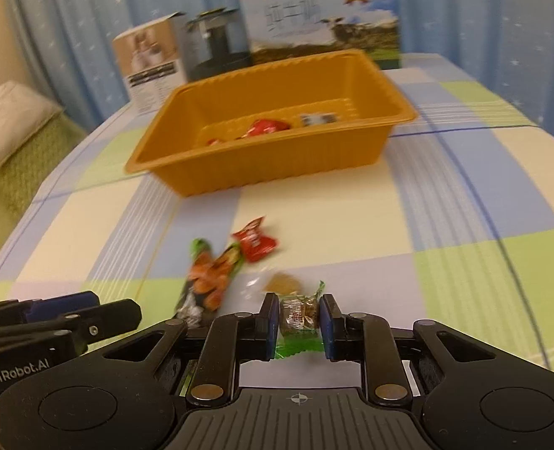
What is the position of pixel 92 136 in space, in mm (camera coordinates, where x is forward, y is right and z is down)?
(592, -414, -196)

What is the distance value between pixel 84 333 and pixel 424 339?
0.508ft

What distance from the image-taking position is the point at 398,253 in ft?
0.704

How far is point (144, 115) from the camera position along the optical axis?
1.943 ft

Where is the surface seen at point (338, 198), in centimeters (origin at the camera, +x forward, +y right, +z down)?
(27.4, 5.4, -2.3)

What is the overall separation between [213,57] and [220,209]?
1.324ft

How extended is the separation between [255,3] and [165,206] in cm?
40.1

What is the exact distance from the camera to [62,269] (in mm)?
286

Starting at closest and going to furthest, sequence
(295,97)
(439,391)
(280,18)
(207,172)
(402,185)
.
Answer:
(439,391) < (402,185) < (207,172) < (295,97) < (280,18)

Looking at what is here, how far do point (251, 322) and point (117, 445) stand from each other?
6.3 cm

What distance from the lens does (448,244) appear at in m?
0.209

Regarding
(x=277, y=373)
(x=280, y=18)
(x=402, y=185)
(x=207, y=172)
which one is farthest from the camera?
(x=280, y=18)

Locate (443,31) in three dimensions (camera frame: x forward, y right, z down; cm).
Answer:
(56.9, 38.9, -46.9)

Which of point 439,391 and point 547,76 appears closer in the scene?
point 439,391

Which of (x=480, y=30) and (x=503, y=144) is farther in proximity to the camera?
(x=480, y=30)

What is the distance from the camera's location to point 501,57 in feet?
1.776

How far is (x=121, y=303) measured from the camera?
0.167 m

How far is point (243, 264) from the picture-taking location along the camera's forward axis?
24.1 cm

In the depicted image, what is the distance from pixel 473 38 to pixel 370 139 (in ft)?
1.946

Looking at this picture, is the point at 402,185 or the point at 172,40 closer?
the point at 402,185

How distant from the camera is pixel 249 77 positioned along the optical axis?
1.305 feet

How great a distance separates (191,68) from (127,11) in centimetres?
58.6

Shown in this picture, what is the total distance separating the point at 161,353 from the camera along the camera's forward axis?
0.234 feet
